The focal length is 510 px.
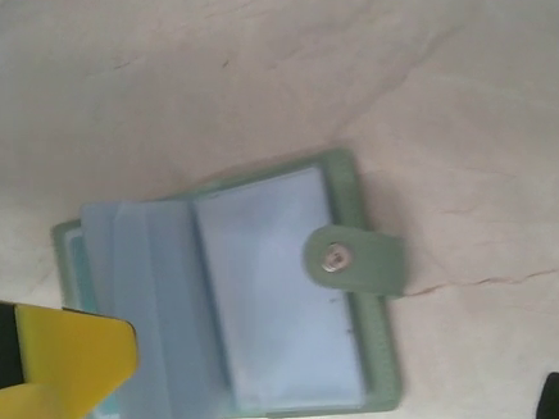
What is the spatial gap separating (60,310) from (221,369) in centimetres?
10.0

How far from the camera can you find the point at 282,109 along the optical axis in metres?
0.214

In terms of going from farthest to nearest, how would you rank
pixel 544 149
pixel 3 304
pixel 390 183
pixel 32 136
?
pixel 32 136, pixel 390 183, pixel 544 149, pixel 3 304

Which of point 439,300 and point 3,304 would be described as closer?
point 3,304

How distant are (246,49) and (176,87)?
39mm

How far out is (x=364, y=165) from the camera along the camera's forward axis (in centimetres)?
20.0

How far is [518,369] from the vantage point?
0.586 feet

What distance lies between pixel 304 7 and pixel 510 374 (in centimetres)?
16.5

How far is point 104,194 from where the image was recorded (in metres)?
0.251

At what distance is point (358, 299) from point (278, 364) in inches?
1.67

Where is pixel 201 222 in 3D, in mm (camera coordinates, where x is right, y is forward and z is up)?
(-33, 217, -6)

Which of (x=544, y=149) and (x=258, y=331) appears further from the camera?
(x=258, y=331)

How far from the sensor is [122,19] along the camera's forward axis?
0.246 metres

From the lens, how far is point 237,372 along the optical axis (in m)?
0.209

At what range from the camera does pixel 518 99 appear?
0.178m

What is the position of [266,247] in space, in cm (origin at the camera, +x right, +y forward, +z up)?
(-0.5, 20.3, -1.6)

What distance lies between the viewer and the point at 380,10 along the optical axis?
19.8cm

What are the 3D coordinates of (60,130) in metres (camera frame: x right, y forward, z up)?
(-0.112, 0.262, 0.041)

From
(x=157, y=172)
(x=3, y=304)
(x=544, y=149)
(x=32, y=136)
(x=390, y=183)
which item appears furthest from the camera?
(x=32, y=136)

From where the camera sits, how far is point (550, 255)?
17.4cm

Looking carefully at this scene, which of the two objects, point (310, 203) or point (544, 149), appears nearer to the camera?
point (544, 149)

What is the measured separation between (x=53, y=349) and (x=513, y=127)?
16.3cm

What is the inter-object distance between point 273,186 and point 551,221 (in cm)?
10.5
